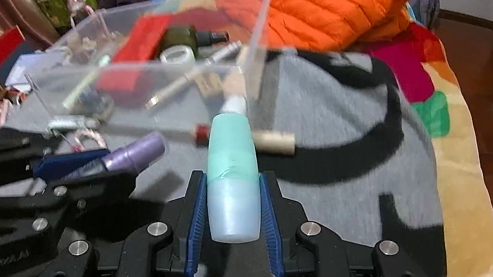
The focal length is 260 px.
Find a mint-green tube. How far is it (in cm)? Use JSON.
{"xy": [234, 194], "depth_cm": 11.0}
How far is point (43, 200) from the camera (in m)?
0.095
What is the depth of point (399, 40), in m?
0.469
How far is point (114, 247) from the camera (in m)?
0.073
